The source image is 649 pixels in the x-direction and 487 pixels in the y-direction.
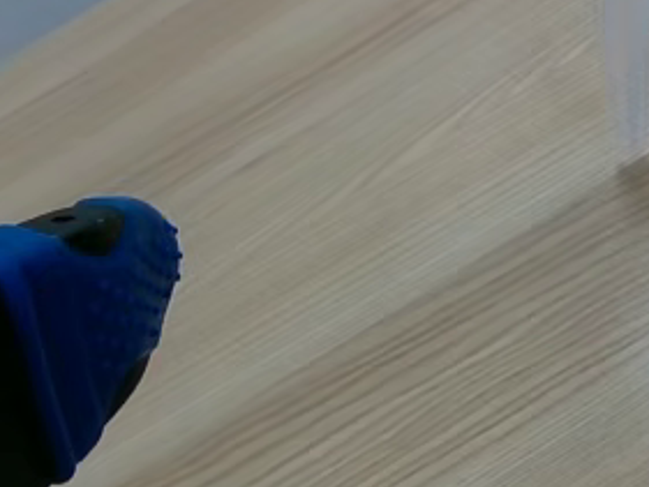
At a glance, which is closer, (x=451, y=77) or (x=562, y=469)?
(x=562, y=469)

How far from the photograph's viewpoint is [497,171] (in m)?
0.402

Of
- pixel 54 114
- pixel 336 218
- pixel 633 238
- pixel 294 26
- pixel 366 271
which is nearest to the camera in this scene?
pixel 633 238

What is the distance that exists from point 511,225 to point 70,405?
30.0 centimetres

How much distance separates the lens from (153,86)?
22.53 inches

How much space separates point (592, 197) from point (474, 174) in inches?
2.36

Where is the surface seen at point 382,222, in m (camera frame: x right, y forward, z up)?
(0.027, 0.417, 0.010)

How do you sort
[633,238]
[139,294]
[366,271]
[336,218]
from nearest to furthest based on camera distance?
1. [139,294]
2. [633,238]
3. [366,271]
4. [336,218]

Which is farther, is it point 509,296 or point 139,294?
point 509,296

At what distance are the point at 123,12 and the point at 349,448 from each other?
1.331 feet

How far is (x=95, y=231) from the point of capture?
0.335 ft

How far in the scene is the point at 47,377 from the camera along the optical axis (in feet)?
0.315

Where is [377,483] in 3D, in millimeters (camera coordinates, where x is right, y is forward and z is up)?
(20, 340, -89)

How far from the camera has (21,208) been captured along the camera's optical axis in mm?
556

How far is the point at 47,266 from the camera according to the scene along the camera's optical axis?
9.4 centimetres

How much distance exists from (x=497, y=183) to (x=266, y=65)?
18.9 centimetres

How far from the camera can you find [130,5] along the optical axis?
650 millimetres

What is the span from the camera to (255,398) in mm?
392

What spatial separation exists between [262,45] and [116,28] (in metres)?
0.140

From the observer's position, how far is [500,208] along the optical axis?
0.389 m

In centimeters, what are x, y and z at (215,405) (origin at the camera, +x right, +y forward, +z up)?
(-4.5, 40.0, -6.8)

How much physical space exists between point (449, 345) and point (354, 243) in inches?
3.08

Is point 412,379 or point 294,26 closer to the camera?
point 412,379
